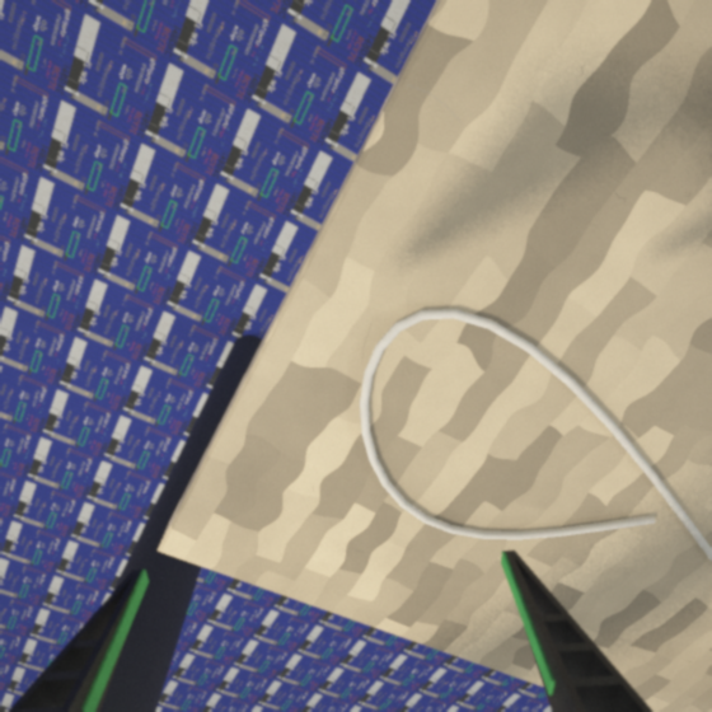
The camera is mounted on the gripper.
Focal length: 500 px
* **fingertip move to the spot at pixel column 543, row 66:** right by 8.6 centimetres, up by 13.4 centimetres, forward by 11.9 centimetres
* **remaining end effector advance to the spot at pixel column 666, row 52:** 11.9 centimetres
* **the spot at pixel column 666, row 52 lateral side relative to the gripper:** right
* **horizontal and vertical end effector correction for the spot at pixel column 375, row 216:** right by 2.1 centimetres, up by 7.7 centimetres
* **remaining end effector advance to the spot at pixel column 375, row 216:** 12.0 centimetres
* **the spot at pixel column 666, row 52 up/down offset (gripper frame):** up by 13.9 centimetres
